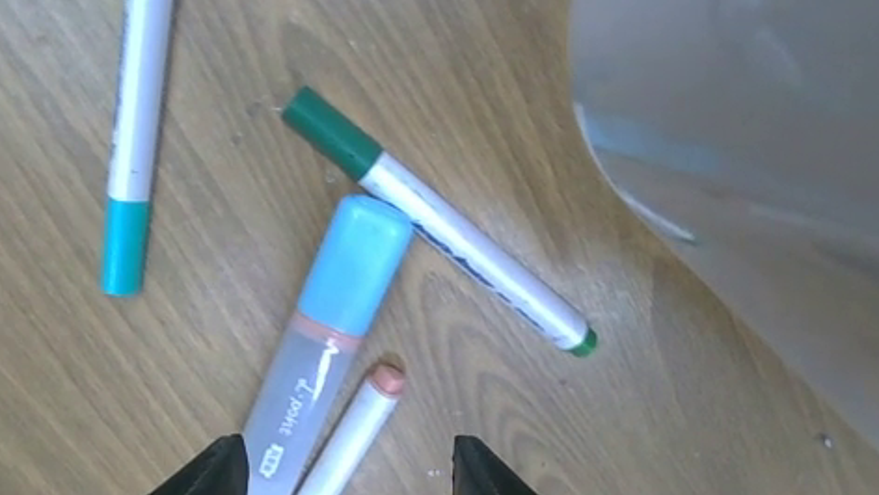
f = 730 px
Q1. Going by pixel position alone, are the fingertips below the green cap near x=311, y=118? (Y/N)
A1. Y

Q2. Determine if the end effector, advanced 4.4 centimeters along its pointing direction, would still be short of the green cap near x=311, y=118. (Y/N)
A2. Y

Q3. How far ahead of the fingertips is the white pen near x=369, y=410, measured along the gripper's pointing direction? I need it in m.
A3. 0.062 meters

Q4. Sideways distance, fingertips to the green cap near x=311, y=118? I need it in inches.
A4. left by 0.5 inches

